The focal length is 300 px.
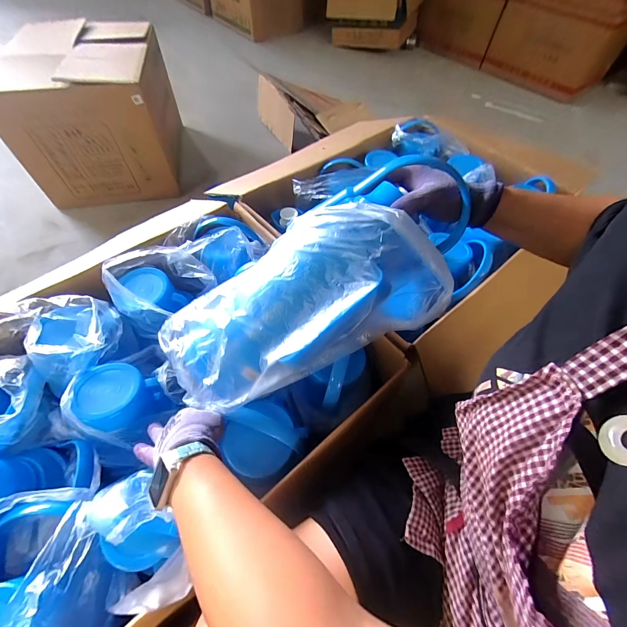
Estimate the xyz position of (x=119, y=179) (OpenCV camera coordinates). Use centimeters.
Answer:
(-81.5, -56.2, 127.7)

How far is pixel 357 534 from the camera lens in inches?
13.06

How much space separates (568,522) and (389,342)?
0.332m

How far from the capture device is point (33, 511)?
1.282ft

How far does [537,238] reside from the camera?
40.4 centimetres

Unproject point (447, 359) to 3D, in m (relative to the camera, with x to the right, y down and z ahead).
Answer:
(0.268, 0.091, 0.609)

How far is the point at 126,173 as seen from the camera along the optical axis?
1264mm

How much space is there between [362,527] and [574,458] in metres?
0.235

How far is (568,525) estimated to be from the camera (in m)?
0.181

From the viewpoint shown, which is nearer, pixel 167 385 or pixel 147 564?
pixel 147 564

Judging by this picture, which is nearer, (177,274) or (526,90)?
(177,274)

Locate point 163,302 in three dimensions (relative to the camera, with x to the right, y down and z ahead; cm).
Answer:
(-27.8, -2.1, 56.5)

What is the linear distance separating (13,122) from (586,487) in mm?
1641

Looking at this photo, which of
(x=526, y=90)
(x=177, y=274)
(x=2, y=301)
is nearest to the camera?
(x=177, y=274)

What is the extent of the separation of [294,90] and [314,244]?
1637 mm

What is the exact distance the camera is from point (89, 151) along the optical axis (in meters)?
1.165

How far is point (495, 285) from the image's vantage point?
0.600m

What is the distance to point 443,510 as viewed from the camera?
1.175ft

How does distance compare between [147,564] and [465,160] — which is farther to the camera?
[465,160]

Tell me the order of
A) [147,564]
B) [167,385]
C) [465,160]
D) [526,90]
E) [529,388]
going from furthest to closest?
[526,90] > [465,160] > [167,385] > [147,564] > [529,388]

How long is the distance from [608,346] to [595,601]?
133 mm

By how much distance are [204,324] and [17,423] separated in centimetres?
30.5

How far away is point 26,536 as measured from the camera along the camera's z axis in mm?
395
